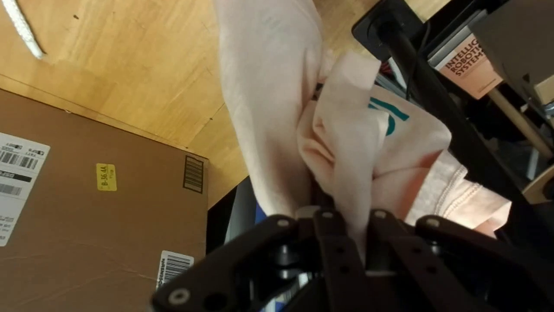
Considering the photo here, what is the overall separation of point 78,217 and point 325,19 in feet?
1.410

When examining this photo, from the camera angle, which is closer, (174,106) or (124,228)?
(124,228)

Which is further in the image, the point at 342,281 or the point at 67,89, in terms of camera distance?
the point at 67,89

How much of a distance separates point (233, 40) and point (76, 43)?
0.345 m

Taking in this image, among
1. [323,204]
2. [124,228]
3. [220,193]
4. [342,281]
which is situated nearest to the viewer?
[342,281]

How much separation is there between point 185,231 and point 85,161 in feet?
0.595

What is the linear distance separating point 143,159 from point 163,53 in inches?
7.32

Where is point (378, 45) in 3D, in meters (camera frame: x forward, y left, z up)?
(0.474, -0.150, 0.167)

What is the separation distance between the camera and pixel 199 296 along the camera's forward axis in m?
0.085

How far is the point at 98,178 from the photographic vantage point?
47.0cm

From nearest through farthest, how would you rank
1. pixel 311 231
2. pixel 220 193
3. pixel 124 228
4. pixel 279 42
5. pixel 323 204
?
pixel 311 231, pixel 323 204, pixel 279 42, pixel 124 228, pixel 220 193

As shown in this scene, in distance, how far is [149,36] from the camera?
434 mm

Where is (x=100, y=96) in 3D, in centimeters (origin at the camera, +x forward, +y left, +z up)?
(49.8, 27.8, 9.6)

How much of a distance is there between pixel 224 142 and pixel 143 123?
14.6 centimetres

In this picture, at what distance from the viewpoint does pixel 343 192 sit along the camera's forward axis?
13.5cm

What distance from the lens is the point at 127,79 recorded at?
0.480 metres

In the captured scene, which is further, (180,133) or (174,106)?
(180,133)

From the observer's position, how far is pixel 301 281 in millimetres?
126

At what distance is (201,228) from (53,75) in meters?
0.316

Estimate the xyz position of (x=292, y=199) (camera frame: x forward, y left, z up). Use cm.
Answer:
(16.3, -0.7, -2.1)

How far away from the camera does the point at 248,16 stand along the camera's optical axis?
19.9 centimetres

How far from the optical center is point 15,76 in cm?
45.5

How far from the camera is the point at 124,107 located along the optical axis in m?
0.519
